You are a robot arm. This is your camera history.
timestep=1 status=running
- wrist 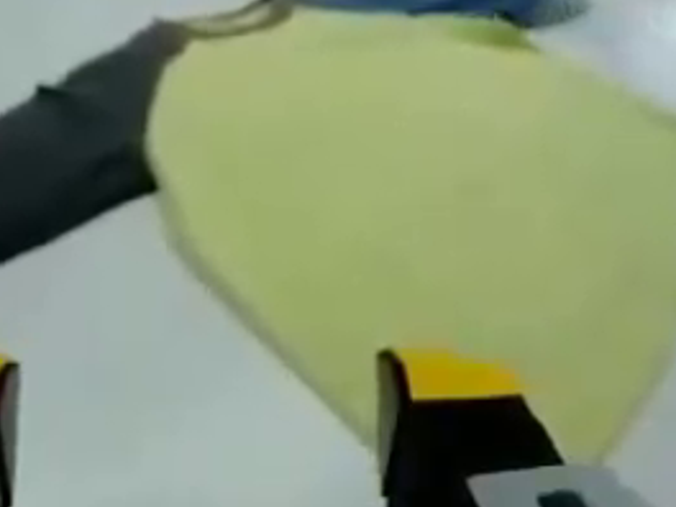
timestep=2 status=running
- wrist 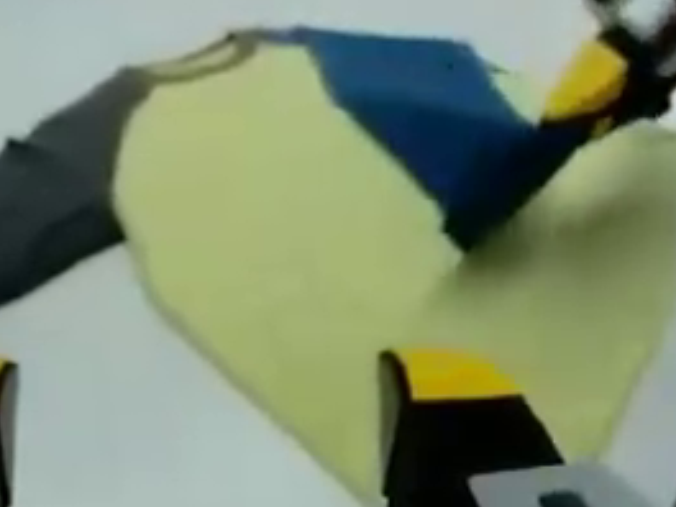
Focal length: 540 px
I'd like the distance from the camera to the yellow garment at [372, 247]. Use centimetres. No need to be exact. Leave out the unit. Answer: 28
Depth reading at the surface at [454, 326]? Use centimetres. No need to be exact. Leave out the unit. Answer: 25
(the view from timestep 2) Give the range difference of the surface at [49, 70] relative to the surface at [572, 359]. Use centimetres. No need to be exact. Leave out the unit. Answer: 20
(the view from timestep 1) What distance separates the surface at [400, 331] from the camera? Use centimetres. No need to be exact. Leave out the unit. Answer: 23
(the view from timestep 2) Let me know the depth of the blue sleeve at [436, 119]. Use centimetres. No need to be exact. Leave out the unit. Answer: 36
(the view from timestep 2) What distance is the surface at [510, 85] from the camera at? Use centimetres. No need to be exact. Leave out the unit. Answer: 44
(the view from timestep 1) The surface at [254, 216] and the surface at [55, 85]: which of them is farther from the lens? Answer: surface at [55, 85]
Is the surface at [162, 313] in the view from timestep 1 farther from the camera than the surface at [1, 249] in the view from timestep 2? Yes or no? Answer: no
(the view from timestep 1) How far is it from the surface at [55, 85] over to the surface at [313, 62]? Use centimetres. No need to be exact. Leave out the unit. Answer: 19
